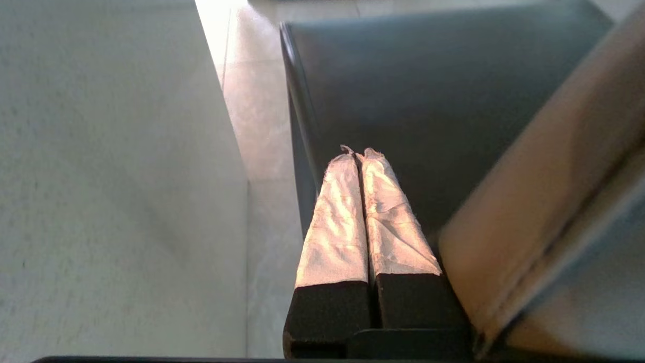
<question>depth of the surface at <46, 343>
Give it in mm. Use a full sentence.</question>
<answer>The distance from the camera to the surface at <46, 343> is 205 millimetres.</answer>
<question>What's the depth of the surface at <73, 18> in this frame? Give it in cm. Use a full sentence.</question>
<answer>Along the camera's viewing axis, the surface at <73, 18> is 27.2 centimetres out.</answer>
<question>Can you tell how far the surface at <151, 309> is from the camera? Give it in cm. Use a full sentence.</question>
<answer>From the viewpoint of this photo, the surface at <151, 309> is 35.3 centimetres away.</answer>
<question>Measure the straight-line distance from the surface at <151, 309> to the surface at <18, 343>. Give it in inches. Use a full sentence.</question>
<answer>In the real scene, the surface at <151, 309> and the surface at <18, 343> are separated by 6.8 inches, point to point.</answer>
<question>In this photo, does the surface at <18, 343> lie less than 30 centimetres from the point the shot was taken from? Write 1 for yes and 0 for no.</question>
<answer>1</answer>
